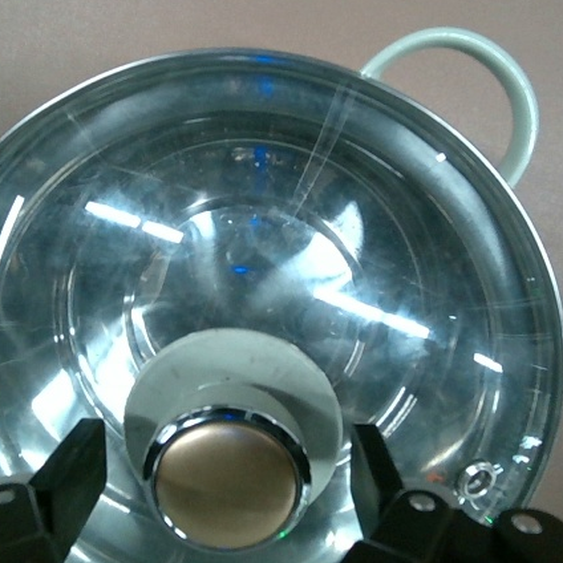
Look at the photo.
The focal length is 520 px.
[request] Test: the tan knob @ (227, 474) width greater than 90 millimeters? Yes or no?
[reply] No.
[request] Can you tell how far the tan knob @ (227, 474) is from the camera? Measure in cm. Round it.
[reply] 13 centimeters.
